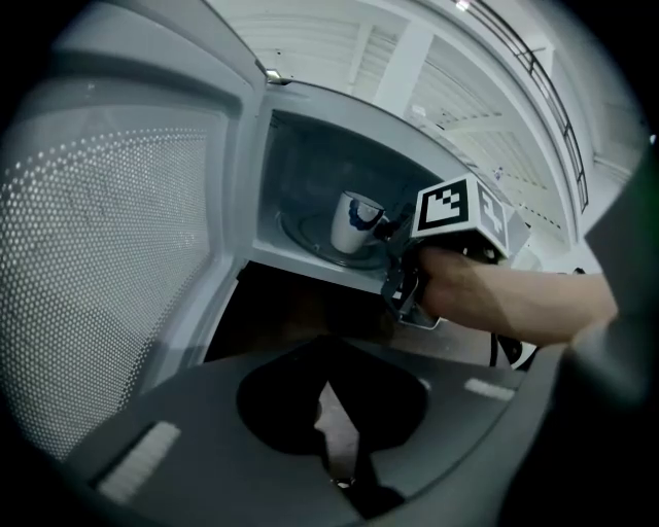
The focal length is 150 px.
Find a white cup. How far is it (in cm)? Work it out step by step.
Position in the image: (357, 214)
Edges: (334, 214), (369, 232)
Size in the image = sqrt((369 - 334)**2 + (232 - 214)**2) = 39 px
Physical size ~ 5.9 cm
Distance from the camera = focal length * physical size / size in the image = 150 * 5.9 / 39 = 22.7 cm
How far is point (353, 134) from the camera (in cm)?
13.1
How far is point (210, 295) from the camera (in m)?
0.130
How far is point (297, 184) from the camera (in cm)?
37.0
